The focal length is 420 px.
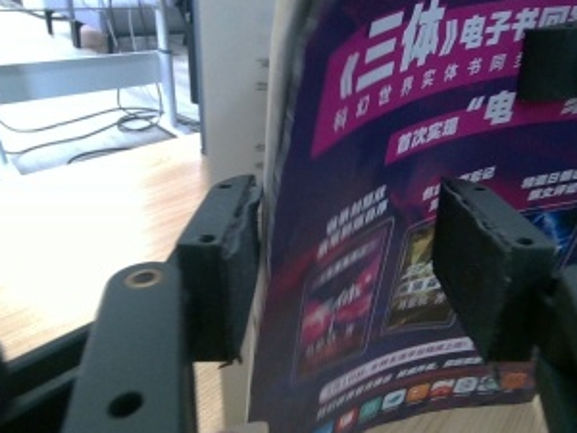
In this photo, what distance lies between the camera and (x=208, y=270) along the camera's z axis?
0.264ft

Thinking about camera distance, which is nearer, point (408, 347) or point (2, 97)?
point (408, 347)

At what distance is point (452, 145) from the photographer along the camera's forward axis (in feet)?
0.452

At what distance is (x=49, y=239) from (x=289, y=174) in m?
0.319

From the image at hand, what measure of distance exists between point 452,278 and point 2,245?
0.366 m

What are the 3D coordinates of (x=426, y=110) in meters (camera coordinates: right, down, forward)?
(0.043, -0.033, 0.126)

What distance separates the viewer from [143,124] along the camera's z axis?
6.871 feet

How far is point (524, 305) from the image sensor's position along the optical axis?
0.248 ft

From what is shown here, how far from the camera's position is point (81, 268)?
12.92 inches

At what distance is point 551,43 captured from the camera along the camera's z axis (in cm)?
11.9

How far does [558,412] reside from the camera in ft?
0.207

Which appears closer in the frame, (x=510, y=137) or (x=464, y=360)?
(x=510, y=137)

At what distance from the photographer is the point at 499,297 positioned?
0.250 feet

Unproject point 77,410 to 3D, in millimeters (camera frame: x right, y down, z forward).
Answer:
(-25, 23, 52)

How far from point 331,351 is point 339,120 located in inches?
3.72

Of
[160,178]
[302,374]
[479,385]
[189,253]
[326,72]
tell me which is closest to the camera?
[189,253]

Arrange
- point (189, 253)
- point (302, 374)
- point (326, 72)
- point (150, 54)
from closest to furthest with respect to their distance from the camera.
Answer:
point (189, 253)
point (326, 72)
point (302, 374)
point (150, 54)

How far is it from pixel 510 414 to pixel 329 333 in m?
0.148

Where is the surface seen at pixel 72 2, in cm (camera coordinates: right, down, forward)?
(-124.7, -123.9, 250.5)

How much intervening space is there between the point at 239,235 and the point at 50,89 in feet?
6.239

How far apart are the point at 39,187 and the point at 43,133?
1.770 metres

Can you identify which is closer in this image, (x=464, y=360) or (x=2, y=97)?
(x=464, y=360)

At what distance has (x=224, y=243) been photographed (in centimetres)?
8.1
